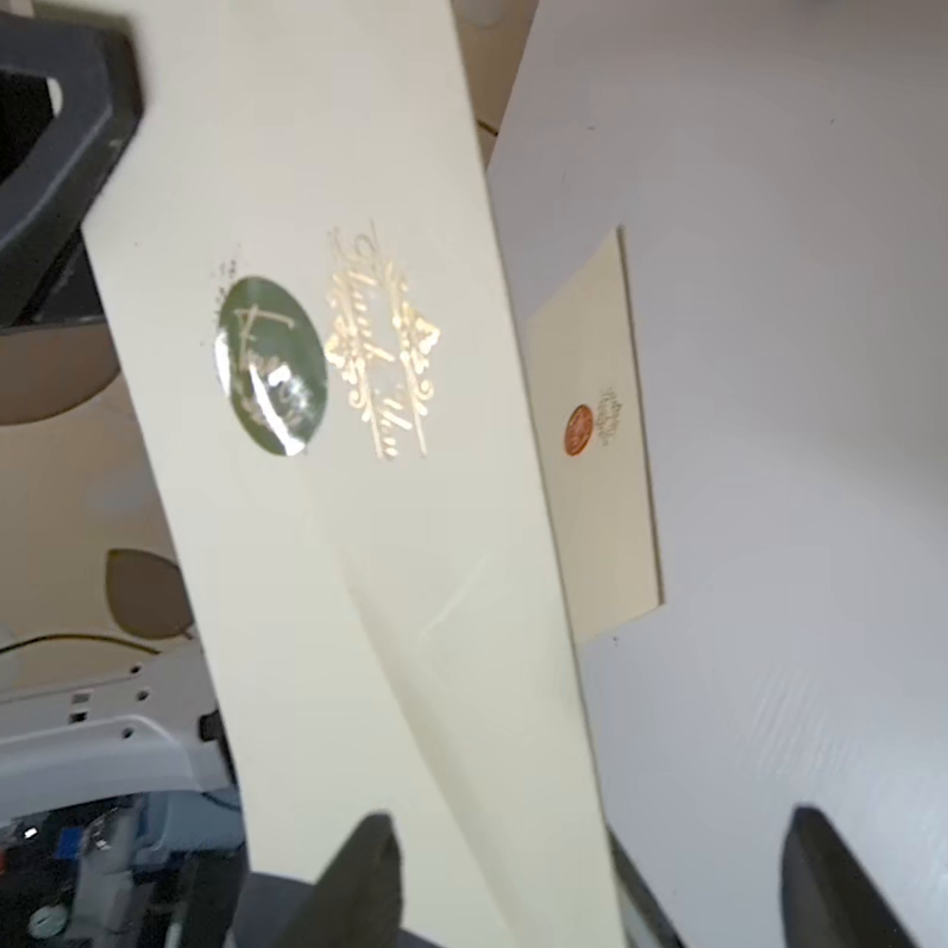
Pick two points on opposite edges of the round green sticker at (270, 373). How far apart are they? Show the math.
Real size ≈ 3.1 cm
Opposite edges: (270, 281), (270, 452)
Apparent size = 452 − 281 = 171 px
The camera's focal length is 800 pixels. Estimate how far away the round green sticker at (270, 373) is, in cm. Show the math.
Depth = focal length × real size / apparent size = 800 × 3.1 / 171 = 14.5 cm
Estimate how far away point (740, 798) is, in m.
0.323
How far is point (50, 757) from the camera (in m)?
0.409
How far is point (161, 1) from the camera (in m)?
0.144
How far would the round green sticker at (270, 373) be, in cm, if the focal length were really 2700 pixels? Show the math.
Depth = focal length × real size / apparent size = 2700 × 3.1 / 171 = 48.9 cm
